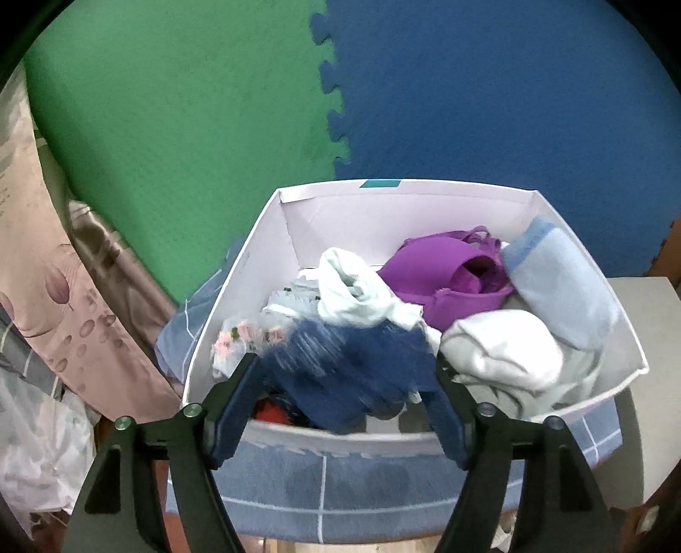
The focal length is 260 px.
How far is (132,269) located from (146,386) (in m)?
0.271

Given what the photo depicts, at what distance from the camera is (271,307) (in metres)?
0.193

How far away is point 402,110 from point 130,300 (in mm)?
700

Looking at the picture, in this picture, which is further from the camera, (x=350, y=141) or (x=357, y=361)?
(x=350, y=141)

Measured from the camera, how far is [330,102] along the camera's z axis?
11.30 inches

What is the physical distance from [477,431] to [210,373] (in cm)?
13.4

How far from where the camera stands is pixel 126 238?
17.91 inches

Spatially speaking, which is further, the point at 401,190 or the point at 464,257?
the point at 401,190

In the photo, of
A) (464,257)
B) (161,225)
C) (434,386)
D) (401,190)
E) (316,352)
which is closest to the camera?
(434,386)

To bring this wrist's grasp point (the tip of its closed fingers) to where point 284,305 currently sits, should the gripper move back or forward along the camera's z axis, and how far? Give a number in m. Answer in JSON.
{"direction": "forward", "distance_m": 0.065}

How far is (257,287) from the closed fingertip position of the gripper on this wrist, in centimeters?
10.7

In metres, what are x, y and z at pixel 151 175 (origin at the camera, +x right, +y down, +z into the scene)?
(-0.351, -0.212, 0.364)

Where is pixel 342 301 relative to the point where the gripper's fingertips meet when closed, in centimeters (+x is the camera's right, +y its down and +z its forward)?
(0.2, -2.8, 1.7)

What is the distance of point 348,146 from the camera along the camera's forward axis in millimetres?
336

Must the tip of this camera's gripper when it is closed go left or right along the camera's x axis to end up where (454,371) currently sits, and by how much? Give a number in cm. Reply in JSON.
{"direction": "right", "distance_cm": 7.4}

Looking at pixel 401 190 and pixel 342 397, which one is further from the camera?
pixel 401 190

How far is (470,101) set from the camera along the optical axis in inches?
10.01

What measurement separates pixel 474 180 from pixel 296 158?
10.83 inches

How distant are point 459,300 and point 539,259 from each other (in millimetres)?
67

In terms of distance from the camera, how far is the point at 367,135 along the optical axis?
1.049 ft

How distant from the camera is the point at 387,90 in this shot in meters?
0.264

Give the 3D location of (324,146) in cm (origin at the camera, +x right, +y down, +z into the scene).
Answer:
(-2.2, -20.6, 33.8)

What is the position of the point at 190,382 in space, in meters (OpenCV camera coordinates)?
(-0.077, 0.048, 0.114)

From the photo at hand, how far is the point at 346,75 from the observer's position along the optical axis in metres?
0.254

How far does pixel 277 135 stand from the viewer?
32.6cm

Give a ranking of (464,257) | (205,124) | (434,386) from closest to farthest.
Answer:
(434,386) → (464,257) → (205,124)

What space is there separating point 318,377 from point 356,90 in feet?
1.115
